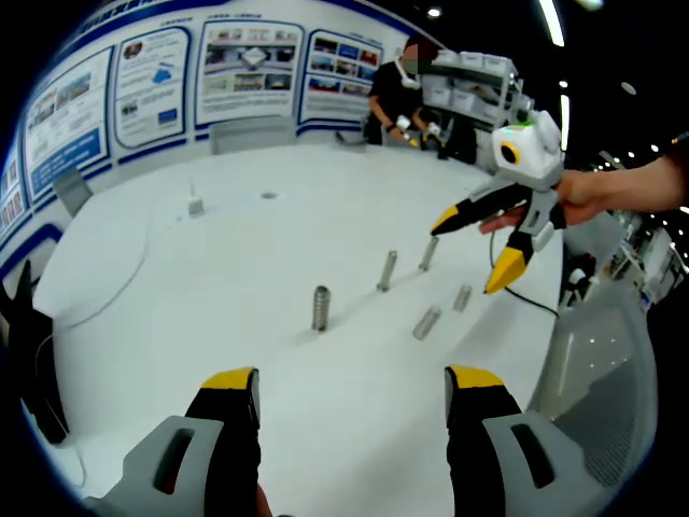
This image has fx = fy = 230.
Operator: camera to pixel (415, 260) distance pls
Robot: 36 cm
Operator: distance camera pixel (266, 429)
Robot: 14 cm
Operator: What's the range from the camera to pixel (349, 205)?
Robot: 49 cm
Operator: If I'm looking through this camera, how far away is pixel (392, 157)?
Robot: 103 cm
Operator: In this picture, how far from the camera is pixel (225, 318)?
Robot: 23 cm
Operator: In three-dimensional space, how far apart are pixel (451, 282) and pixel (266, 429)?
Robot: 31 cm
